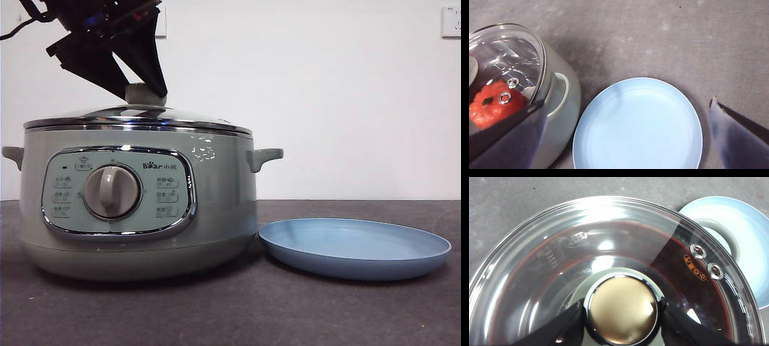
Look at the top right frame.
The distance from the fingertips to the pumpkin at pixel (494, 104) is 333 millimetres.
